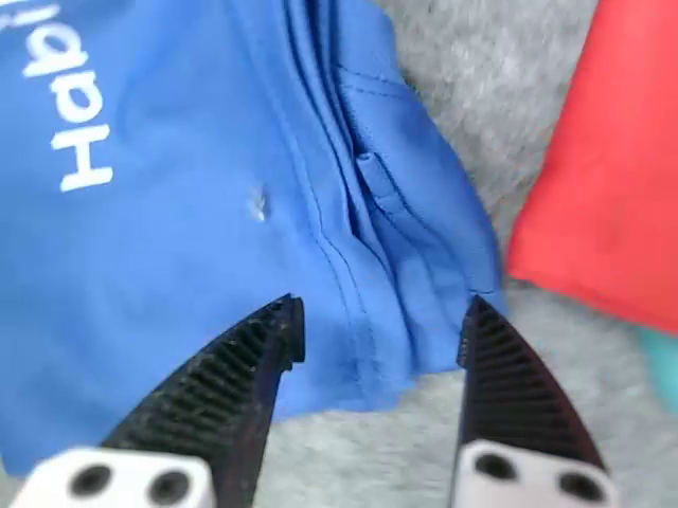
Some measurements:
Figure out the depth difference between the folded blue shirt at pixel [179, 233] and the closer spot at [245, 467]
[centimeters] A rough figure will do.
8
